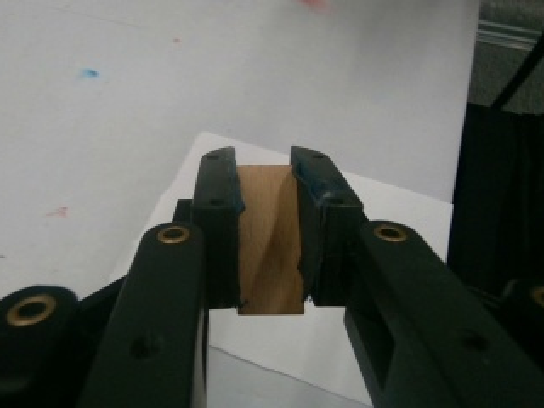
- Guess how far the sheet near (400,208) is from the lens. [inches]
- 7.7 in
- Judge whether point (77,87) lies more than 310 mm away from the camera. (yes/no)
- No
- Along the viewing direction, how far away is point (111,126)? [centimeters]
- 21.2 cm
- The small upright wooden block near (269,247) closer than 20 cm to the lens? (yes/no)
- Yes
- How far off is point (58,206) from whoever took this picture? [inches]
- 7.5 in
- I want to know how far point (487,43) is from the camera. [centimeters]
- 114.0 cm
